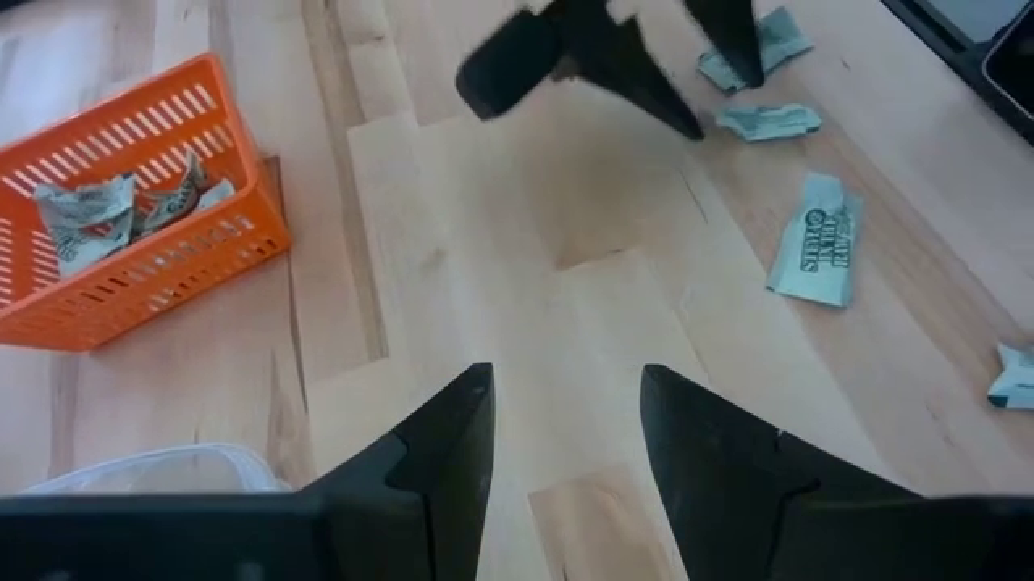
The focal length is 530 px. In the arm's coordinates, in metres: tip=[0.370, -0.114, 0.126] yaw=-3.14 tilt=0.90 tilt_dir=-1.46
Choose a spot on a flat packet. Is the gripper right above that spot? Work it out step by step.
Flat packet: at (815, 242)
Where the gripper would land: (589, 494)
Gap right in the picture ≈ 0.109 m
Gap up in the picture ≈ 0.102 m
Picture right, in the arm's axes = (cos(yaw), sin(yaw)) = (cos(-3.14), sin(-3.14)) = (-1.000, -0.002)
Picture up, in the arm's axes = (-sin(yaw), cos(yaw)) = (0.002, -1.000)
Move = gap right × picture right + gap up × picture up = 0.109 × (-1.000, -0.002) + 0.102 × (0.002, -1.000) = (-0.109, -0.102) m
New position = tip + move = (0.370, -0.114) + (-0.109, -0.102) = (0.261, -0.216) m
Length of the move = √((-0.109)² + (-0.102)²) = 0.149 m
Lined up (within 0.02 m)? 0.149 ≥ 0.02, so no
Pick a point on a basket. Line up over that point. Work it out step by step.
Basket: at (139, 218)
Where the gripper would land: (589, 494)
Gap right in the picture ≈ -0.243 m
Gap up in the picture ≈ 0.149 m
Picture right, in the arm's axes = (cos(yaw), sin(yaw)) = (cos(-3.14), sin(-3.14)) = (-1.000, -0.002)
Picture up, in the arm's axes = (-sin(yaw), cos(yaw)) = (0.002, -1.000)
Move = gap right × picture right + gap up × picture up = -0.243 × (-1.000, -0.002) + 0.149 × (0.002, -1.000) = (0.243, -0.149) m
New position = tip + move = (0.370, -0.114) + (0.243, -0.149) = (0.613, -0.263) m
Length of the move = √(0.243² + (-0.149)²) = 0.285 m
Lined up to begin with (within 0.02 m)? 0.285 ≥ 0.02, so no
